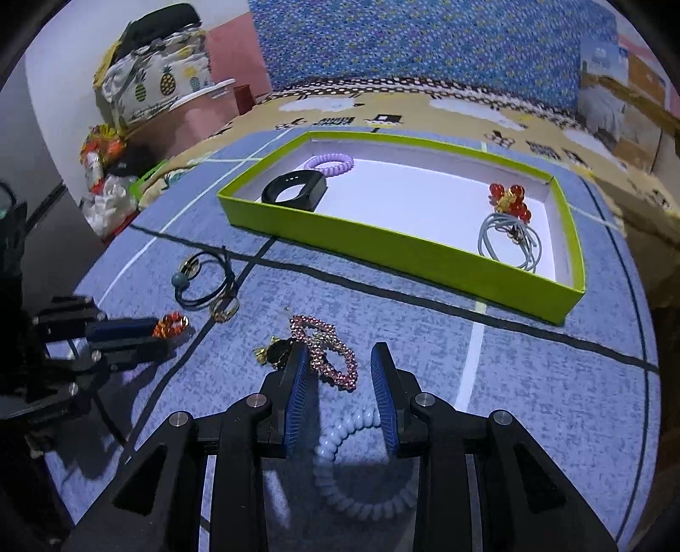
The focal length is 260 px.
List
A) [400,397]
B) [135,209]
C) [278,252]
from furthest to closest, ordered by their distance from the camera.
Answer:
[135,209], [278,252], [400,397]

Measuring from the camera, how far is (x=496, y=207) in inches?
6.84

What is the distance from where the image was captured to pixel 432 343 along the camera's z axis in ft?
0.421

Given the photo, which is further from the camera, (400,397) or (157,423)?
(157,423)

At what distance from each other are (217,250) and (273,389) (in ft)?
0.507

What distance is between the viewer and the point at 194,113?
757mm

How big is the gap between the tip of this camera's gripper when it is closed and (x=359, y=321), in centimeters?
2.4

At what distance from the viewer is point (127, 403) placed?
119 mm

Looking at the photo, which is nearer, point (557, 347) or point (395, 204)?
point (557, 347)

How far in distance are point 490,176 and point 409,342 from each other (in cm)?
19.2

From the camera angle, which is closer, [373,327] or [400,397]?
[400,397]

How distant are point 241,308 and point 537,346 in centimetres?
18.2

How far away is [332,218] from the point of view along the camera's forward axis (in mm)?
153

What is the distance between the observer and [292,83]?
1121 millimetres

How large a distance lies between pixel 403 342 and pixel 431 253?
50 mm

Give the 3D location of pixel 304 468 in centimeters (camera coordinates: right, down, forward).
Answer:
(-1.5, 8.4, 9.7)

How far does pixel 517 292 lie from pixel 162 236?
32.0cm

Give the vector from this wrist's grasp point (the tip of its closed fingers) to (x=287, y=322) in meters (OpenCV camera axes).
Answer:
(-0.030, -0.015, 0.020)

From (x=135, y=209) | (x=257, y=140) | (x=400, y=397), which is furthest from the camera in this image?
(x=135, y=209)

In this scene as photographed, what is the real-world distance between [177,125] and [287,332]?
1119 mm

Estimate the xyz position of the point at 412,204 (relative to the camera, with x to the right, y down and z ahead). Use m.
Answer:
(0.061, -0.066, 0.204)

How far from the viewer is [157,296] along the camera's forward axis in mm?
180

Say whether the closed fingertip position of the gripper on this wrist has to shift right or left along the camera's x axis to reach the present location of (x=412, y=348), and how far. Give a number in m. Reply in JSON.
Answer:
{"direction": "right", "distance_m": 0.037}

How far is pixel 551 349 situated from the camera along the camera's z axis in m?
0.110

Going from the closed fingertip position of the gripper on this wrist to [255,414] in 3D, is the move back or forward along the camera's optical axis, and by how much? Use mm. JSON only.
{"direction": "back", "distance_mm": 59}

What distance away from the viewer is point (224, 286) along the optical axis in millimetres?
173

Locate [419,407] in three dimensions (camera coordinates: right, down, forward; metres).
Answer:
(0.026, 0.039, 0.073)
